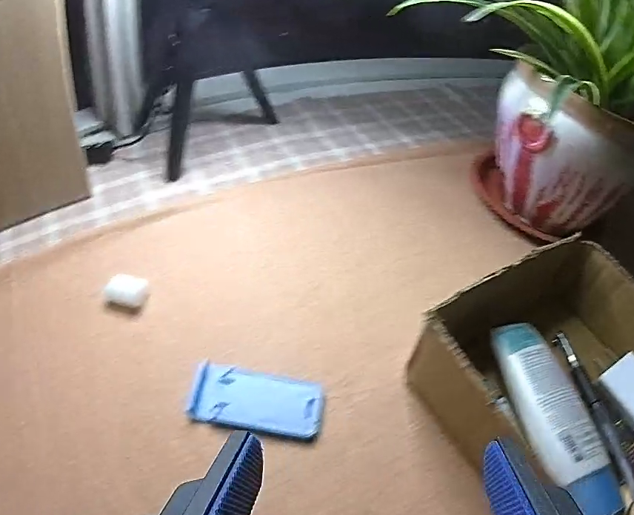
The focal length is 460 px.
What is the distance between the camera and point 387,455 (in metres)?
0.244

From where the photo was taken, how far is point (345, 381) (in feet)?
0.910

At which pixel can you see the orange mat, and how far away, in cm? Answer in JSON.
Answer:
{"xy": [298, 260], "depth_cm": 34.8}

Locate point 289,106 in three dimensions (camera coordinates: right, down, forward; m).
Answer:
(-0.036, -0.183, 0.532)

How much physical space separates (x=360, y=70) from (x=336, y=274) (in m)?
0.378

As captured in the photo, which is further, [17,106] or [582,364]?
[17,106]

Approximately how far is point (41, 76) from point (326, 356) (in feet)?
1.075

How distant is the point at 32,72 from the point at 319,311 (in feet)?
1.026

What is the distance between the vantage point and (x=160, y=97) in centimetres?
46.2

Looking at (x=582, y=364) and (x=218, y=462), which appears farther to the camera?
(x=582, y=364)

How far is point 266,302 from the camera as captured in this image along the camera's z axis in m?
0.317

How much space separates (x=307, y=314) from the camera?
0.313 metres

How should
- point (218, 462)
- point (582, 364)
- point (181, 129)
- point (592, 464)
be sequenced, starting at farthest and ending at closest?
point (181, 129)
point (582, 364)
point (592, 464)
point (218, 462)

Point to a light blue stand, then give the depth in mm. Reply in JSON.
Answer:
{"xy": [257, 401], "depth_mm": 259}

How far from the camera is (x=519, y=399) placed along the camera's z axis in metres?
0.244

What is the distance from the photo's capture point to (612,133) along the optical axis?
0.285m

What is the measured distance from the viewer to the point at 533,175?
1.153 feet

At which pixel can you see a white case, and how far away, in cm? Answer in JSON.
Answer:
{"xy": [127, 290], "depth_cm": 30.3}

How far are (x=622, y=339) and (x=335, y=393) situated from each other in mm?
223

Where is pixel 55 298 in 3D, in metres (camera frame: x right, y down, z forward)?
(-0.200, 0.024, 0.305)
